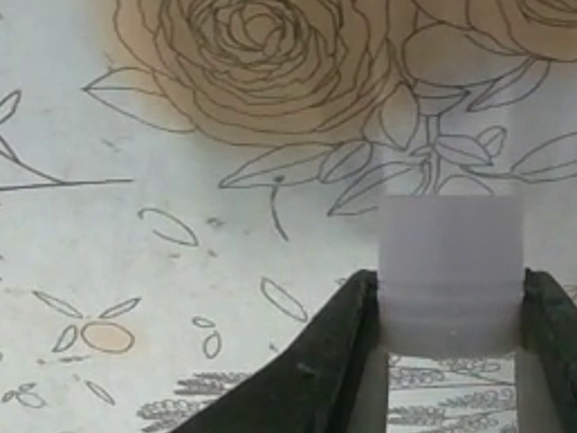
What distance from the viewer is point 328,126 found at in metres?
0.14

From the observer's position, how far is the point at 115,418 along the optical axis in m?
0.20

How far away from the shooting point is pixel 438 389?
187mm

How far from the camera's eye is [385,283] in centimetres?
13.3

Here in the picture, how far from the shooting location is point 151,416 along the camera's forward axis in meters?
0.20

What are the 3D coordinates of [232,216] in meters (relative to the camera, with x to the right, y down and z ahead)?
(-0.008, 0.000, 0.158)

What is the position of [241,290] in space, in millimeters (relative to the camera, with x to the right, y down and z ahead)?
(-7, 13, 172)

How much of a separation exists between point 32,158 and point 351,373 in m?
0.07

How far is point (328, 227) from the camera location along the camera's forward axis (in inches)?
6.22

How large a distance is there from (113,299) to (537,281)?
0.257 feet

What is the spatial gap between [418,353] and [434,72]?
0.04m

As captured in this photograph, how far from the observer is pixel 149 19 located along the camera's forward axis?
13.2cm

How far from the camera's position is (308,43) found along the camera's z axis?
13.2cm

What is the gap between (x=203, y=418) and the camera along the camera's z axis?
93mm

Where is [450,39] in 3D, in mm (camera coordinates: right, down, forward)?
(22, -24, 128)
